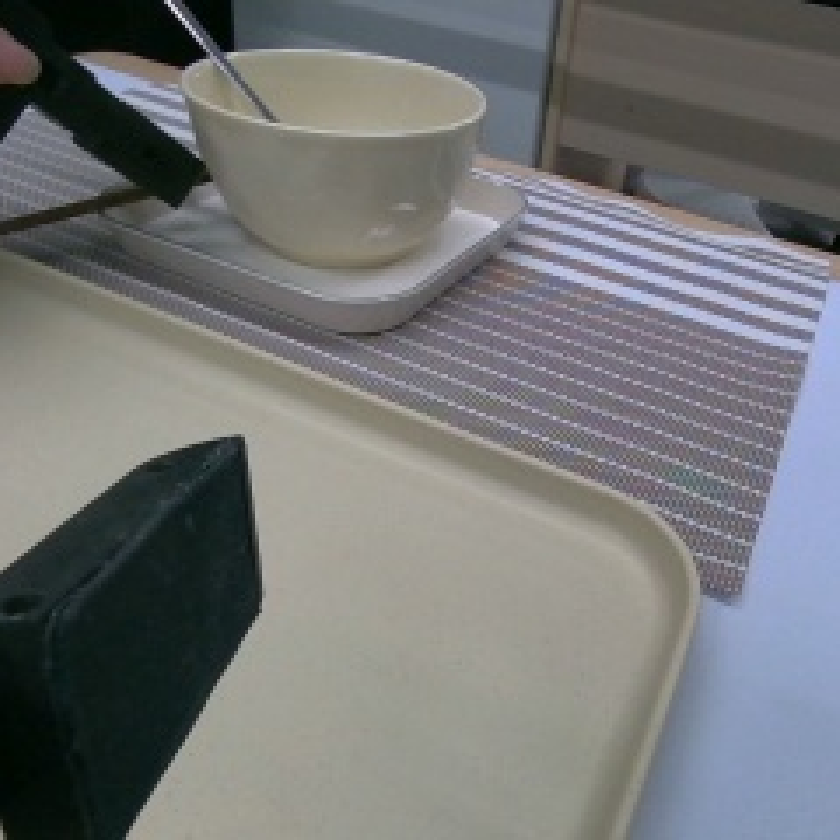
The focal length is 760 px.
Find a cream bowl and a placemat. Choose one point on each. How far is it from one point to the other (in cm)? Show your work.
Cream bowl: at (337, 180), depth ≈ 27.5 cm
Placemat: at (610, 355), depth ≈ 29.9 cm
Offset in the image plane ≈ 11.9 cm
Depth offset = 29.9 - 27.5 = 2.4 cm
Straight-line distance = sqrt(offset in the image plane^2 + depth offset^2) = sqrt(11.9^2 + 2.4^2) = 12.1 cm
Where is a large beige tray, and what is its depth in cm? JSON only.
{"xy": [435, 708], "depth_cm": 16.5}
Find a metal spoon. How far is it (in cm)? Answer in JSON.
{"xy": [208, 43], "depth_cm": 32.0}
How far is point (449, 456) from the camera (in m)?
0.227
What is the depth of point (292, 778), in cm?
15.0
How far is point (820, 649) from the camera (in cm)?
19.6
